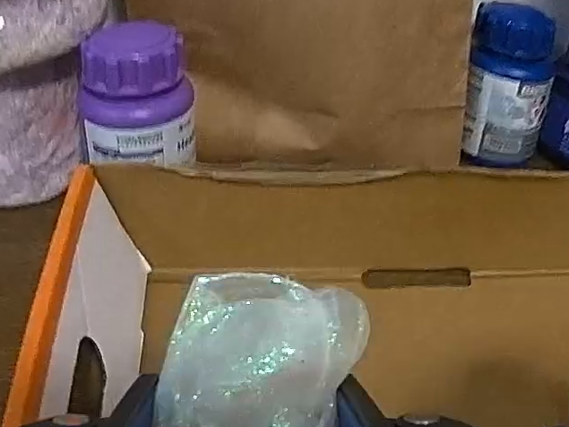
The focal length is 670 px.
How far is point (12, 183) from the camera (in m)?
0.365
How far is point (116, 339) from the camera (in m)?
0.268
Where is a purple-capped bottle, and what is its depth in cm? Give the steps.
Position in the image: (135, 95)
Opposite edges: (79, 94), (192, 92)
Apparent size = sqrt((192 - 79)**2 + (94 - 92)**2) = 113 px
Real size ~ 5.9 cm
Distance from the camera = focal length * real size / apparent size = 670 * 5.9 / 113 = 35.0 cm
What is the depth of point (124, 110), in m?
0.324
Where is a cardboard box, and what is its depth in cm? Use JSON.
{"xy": [488, 281], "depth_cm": 33.2}
